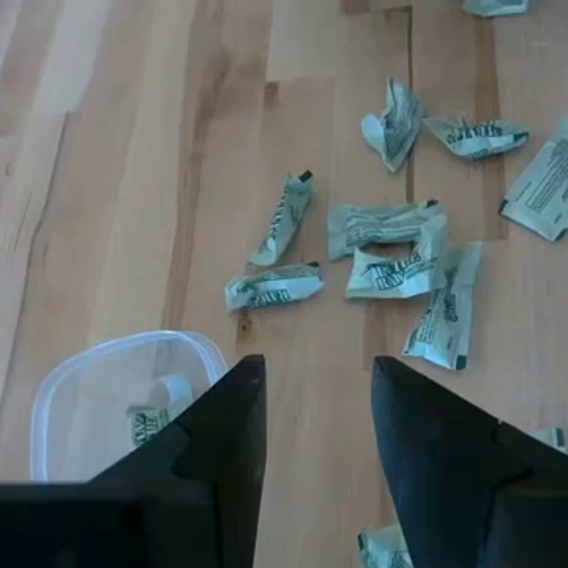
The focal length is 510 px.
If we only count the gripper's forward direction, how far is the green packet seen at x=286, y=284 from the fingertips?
About 14.0 centimetres.
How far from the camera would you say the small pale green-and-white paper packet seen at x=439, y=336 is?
About 22.5 centimetres.
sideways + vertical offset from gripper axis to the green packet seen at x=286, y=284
Left 0.5 centimetres, then down 2.8 centimetres.
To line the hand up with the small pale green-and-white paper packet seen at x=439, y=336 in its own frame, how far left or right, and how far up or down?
Right 6.2 centimetres, then down 4.1 centimetres.
